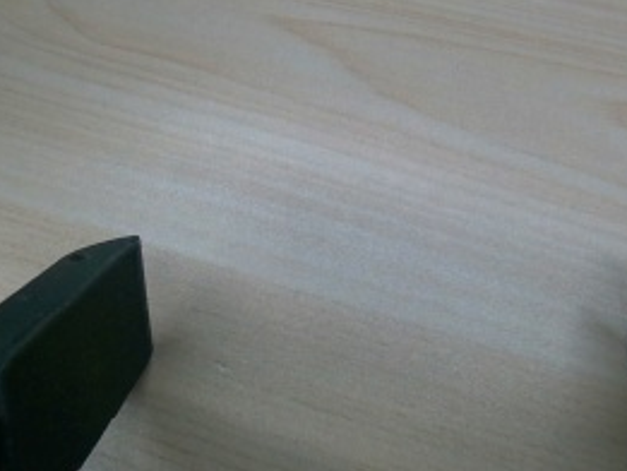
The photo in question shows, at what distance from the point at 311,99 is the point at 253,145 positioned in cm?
1.5

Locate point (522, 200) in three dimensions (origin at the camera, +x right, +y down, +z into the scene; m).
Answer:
(0.037, -0.006, 0.089)

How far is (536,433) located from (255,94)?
0.076 m

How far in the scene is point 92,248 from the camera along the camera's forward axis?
69 millimetres

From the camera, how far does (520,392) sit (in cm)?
7.4

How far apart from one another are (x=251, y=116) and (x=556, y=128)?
5.8 cm

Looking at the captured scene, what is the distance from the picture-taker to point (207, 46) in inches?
4.31

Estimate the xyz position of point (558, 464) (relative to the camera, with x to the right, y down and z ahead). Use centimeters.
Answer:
(3.3, 3.1, 7.0)

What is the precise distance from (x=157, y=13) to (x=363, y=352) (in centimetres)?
8.6

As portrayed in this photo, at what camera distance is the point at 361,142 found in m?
0.096

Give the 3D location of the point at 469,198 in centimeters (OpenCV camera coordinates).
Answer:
(2.7, -0.7, 9.0)

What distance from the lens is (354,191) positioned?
91 millimetres

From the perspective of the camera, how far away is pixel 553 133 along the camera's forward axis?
0.314 feet

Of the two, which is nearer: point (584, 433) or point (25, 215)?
point (584, 433)

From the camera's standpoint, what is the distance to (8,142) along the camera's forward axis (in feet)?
0.327

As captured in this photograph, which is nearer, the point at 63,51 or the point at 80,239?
the point at 80,239

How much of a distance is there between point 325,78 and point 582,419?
0.075 metres

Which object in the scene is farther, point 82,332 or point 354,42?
point 354,42

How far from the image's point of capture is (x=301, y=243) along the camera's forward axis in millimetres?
87

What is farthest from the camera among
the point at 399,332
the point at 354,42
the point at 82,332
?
the point at 354,42

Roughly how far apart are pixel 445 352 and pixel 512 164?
0.038 meters

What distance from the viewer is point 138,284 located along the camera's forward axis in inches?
2.79

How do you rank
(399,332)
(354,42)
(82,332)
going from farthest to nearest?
(354,42) > (399,332) > (82,332)
